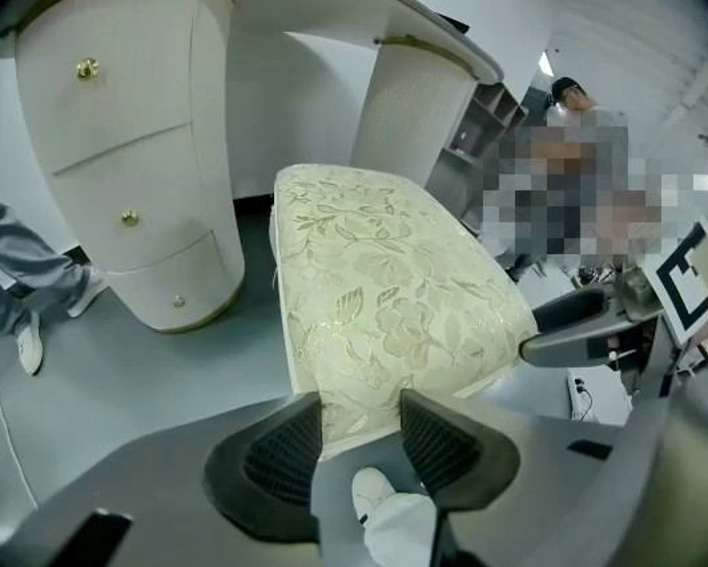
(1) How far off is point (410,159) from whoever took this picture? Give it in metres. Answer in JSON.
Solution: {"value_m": 0.545}
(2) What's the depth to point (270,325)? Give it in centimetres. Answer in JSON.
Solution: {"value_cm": 56.4}
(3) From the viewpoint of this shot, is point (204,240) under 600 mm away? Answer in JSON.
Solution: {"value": true}
